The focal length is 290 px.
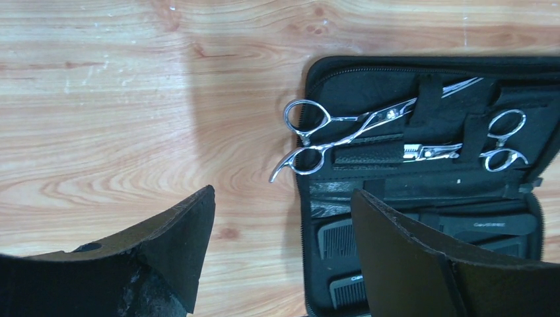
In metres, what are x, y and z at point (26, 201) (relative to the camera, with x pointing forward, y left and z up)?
(0.197, 0.181, -0.028)

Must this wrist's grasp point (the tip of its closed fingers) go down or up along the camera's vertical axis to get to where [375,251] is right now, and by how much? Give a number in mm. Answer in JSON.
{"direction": "down", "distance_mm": 18}

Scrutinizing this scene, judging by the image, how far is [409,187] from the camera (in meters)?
0.235

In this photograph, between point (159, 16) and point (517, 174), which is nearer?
point (159, 16)

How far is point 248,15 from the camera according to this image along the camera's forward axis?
0.172 meters

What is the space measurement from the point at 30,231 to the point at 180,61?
0.555 feet

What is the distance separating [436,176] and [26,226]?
316 millimetres

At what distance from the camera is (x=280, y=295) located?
0.901ft

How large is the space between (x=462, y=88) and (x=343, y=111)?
9.1cm

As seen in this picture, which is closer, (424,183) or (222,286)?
(424,183)

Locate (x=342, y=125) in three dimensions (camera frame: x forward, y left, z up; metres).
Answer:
(0.202, -0.040, 0.026)

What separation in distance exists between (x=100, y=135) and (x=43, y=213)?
0.253ft

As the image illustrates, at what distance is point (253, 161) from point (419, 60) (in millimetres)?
135

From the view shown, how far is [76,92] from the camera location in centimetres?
17.4

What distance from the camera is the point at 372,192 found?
0.230 m

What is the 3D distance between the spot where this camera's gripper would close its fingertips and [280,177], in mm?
73

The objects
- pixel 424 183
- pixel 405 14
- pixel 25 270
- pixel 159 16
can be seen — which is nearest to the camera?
pixel 25 270

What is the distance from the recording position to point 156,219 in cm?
9.9

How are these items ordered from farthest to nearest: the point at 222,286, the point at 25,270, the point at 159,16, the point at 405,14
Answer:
the point at 222,286, the point at 405,14, the point at 159,16, the point at 25,270

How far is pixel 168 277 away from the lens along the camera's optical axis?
0.089m

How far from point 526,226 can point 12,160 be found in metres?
0.407

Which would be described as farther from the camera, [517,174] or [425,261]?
[517,174]

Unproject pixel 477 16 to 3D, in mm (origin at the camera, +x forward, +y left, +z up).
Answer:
(194, -132, 100)

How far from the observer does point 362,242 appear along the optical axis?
0.418 feet

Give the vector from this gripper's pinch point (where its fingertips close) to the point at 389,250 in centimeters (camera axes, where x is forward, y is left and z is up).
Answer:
(-5.2, -3.7, -1.3)

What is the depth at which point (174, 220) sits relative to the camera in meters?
0.097

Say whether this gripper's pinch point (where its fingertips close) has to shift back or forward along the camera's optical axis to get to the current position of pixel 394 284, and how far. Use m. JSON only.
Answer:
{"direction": "back", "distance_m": 0.057}
